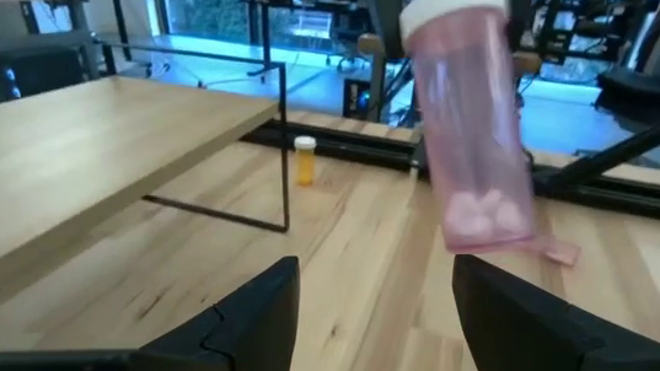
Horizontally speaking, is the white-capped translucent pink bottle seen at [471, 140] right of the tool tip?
yep
